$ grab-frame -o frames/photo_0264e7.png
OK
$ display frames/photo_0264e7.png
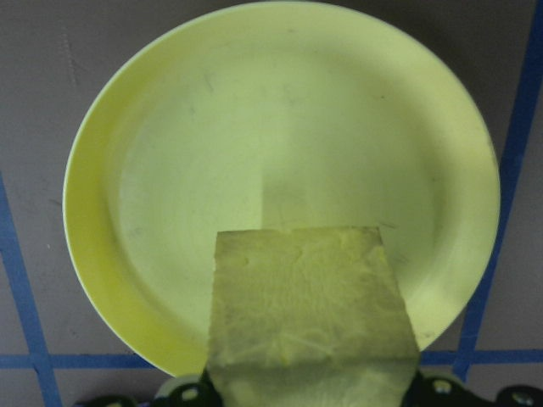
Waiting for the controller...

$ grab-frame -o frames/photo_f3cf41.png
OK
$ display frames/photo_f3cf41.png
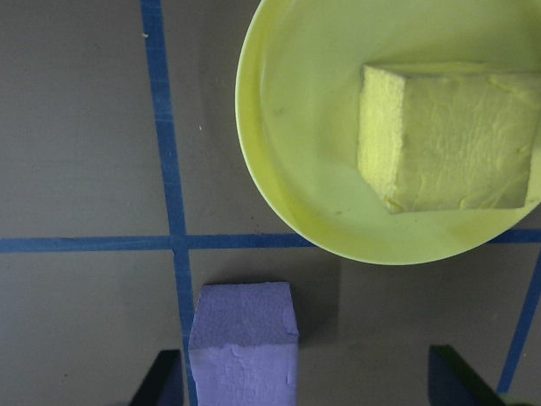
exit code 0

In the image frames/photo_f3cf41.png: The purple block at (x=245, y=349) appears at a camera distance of two hundred twelve millimetres.
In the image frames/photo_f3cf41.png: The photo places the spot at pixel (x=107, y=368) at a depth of two hundred ninety-one millimetres.
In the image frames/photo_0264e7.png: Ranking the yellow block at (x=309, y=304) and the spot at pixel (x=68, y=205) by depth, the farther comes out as the spot at pixel (x=68, y=205).
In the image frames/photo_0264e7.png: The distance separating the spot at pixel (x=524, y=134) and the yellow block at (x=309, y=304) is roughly one hundred thirty millimetres.
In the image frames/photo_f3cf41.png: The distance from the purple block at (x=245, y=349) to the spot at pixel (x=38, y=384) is one hundred eighty-seven millimetres.
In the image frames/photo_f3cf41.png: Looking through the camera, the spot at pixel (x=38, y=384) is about two hundred ninety-six millimetres away.
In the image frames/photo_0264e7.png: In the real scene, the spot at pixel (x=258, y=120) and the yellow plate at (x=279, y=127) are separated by ten millimetres, point to point.
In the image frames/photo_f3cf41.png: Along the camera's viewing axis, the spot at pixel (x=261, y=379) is two hundred twenty millimetres out.
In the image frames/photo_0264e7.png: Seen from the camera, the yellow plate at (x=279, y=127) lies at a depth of one hundred sixty-nine millimetres.
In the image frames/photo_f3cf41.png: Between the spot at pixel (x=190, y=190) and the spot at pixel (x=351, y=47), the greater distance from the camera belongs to the spot at pixel (x=190, y=190).
